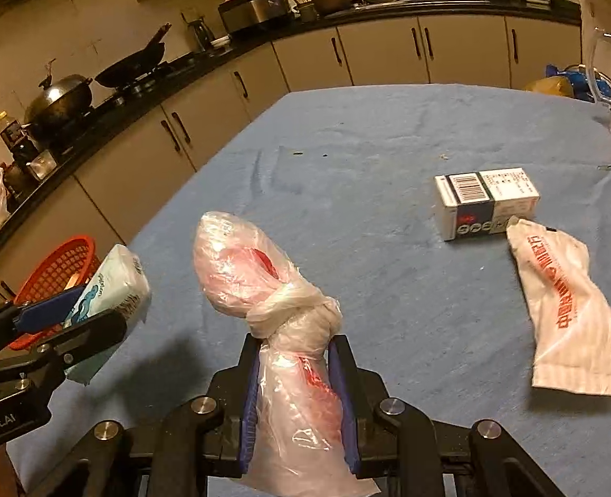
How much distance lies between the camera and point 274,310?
114 millimetres

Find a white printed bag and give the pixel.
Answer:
[572,311]

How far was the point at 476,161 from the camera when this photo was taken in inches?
11.10

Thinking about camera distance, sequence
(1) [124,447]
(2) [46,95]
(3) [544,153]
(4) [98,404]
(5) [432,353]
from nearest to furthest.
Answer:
(1) [124,447]
(5) [432,353]
(4) [98,404]
(3) [544,153]
(2) [46,95]

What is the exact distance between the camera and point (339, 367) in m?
0.10

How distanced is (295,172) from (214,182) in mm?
111

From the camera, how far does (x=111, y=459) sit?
0.05 metres

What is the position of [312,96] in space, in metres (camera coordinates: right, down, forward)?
(0.015, -0.271, 0.534)

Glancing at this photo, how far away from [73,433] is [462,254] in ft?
1.09

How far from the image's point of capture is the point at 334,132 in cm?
39.7

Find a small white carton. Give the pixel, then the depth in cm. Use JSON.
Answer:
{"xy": [485, 204], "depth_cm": 19.7}

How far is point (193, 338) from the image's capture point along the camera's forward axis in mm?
224

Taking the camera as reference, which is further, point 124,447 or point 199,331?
point 199,331

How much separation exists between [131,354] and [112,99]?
4.177ft

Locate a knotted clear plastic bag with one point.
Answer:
[277, 300]

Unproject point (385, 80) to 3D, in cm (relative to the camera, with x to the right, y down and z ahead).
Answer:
(37.2, -76.7, 130.7)

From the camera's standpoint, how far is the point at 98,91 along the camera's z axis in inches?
43.29

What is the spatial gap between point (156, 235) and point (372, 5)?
1.82m

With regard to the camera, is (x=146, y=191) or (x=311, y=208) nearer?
(x=311, y=208)

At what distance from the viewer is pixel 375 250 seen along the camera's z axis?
23.9cm
